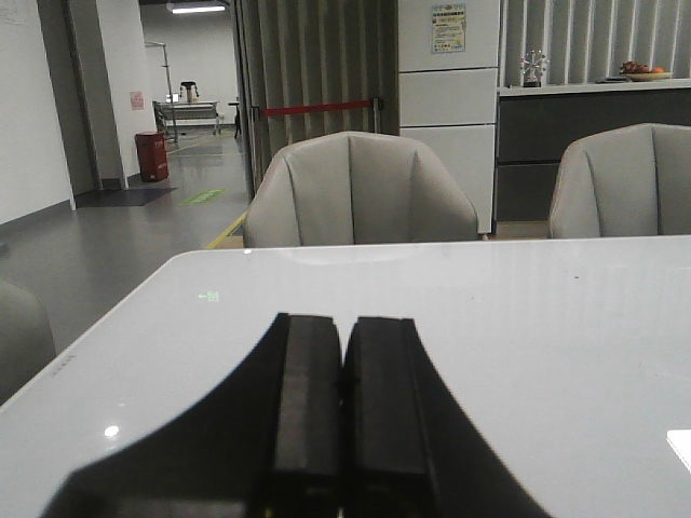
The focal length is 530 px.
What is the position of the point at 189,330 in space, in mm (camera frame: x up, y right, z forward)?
(-113, -185, 626)

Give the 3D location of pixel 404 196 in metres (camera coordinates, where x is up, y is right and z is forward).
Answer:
(0.084, 0.128, 1.168)

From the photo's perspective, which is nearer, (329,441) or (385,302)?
(329,441)

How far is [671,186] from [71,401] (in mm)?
1087

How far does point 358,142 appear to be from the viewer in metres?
1.209

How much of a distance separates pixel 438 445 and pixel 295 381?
0.028m

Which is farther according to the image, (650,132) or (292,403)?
(650,132)

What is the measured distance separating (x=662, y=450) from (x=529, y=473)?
0.105 metres

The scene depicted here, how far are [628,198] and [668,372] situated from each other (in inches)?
25.79

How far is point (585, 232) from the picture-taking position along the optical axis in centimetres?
101.5

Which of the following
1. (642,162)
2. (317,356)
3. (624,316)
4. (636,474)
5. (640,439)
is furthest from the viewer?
(642,162)

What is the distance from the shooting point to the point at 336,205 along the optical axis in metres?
1.191

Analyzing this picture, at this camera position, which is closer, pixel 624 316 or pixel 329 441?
pixel 329 441

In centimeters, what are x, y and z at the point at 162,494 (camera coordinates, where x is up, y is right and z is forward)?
(-3.0, -2.1, 6.2)

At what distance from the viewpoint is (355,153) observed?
120.7cm

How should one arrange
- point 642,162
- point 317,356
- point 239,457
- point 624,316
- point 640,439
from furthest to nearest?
point 642,162 → point 624,316 → point 640,439 → point 317,356 → point 239,457

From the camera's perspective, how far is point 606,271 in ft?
2.460

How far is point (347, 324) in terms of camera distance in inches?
24.46

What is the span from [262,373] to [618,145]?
1.147 meters

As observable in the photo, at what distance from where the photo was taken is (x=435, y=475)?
7.2cm

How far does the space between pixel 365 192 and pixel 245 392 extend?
44.02 inches

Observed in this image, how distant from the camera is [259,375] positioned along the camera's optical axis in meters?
0.092

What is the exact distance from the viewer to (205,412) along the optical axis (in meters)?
0.079
